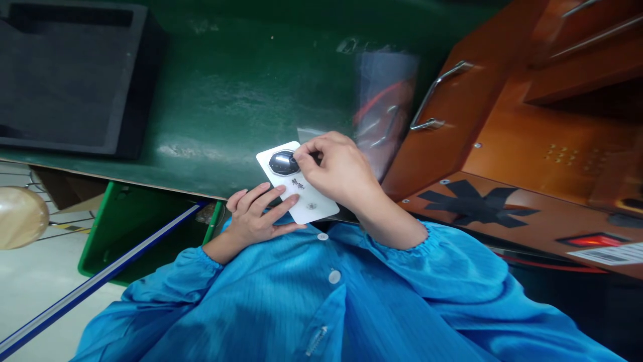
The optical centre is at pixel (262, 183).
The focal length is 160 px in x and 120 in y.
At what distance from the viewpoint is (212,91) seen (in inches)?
10.50

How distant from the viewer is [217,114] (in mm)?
263

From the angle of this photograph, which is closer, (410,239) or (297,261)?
(410,239)

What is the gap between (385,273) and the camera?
234 mm

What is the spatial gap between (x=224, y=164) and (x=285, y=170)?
3.90 inches

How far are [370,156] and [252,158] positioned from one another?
21.4cm

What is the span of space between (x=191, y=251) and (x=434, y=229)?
0.375 metres

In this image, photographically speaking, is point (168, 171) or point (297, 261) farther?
point (168, 171)

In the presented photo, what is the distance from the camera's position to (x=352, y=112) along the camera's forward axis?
25.9 cm

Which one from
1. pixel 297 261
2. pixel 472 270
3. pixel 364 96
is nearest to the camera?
pixel 472 270

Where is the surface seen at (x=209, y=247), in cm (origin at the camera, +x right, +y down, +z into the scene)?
(-9.7, 15.6, 29.6)

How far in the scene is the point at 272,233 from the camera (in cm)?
27.4

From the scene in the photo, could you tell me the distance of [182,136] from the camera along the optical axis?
263 millimetres

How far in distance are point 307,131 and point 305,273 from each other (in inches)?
10.92

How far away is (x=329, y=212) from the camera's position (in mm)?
259

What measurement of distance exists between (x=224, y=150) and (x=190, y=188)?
10.1 centimetres

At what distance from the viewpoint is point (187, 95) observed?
0.874ft

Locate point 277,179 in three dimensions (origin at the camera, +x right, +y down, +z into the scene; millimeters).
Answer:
(24, -7, 259)

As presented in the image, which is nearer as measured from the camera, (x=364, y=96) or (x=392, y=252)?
(x=392, y=252)

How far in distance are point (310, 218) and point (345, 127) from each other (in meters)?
0.202

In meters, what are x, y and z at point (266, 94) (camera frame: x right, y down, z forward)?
(0.007, -0.193, 0.262)

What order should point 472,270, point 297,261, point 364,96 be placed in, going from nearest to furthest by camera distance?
1. point 472,270
2. point 297,261
3. point 364,96

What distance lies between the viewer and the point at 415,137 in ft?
0.754
